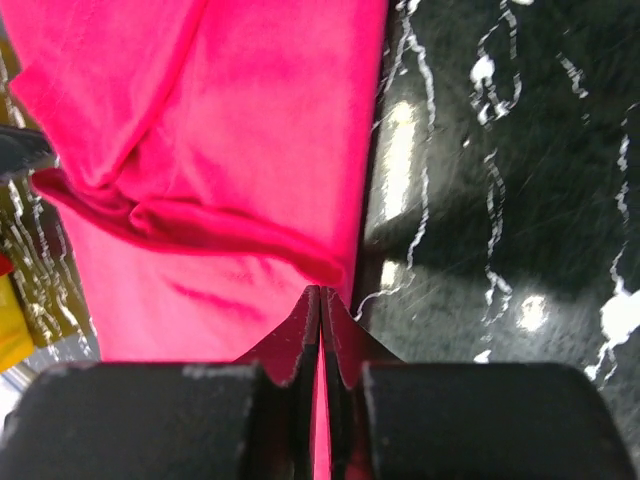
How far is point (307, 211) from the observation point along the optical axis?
16.1 cm

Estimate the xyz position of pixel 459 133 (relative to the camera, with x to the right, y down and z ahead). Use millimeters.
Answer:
(43, -35, 125)

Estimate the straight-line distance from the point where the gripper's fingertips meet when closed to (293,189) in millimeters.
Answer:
44

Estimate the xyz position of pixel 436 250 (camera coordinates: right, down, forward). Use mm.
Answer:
(42, 2, 145)

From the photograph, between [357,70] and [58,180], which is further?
[58,180]

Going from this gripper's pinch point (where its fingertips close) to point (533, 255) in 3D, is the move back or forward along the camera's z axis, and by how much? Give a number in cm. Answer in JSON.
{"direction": "back", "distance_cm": 2.2}

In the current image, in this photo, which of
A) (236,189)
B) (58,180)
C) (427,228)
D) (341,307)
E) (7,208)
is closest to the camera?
(341,307)

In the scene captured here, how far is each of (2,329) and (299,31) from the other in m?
0.505

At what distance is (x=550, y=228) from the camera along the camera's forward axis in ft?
0.397

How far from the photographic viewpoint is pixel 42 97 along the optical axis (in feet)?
0.659

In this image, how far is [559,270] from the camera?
124 mm

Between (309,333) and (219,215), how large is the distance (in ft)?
0.337

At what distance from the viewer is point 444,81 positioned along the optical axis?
0.397ft

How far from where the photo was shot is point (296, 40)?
5.27 inches

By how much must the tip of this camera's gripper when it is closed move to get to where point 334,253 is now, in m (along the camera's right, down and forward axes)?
(0.006, -0.016, 0.013)

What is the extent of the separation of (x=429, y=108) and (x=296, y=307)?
0.077m

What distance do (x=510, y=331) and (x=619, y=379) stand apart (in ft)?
0.114

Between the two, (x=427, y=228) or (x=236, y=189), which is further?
(x=236, y=189)

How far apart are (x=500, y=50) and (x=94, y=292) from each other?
0.286m

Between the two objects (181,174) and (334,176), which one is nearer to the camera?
(334,176)

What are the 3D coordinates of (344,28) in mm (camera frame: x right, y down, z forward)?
(6, -69, 124)

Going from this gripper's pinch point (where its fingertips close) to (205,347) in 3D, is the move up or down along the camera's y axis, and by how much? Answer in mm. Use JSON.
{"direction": "down", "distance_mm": 40}

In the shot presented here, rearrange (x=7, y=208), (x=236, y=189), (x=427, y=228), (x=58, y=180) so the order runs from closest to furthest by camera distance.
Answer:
(x=427, y=228), (x=236, y=189), (x=58, y=180), (x=7, y=208)

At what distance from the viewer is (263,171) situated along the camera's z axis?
16.4 cm

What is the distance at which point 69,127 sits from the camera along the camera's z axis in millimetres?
203

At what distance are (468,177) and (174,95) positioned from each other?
0.130 metres

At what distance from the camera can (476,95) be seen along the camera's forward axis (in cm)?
11.8
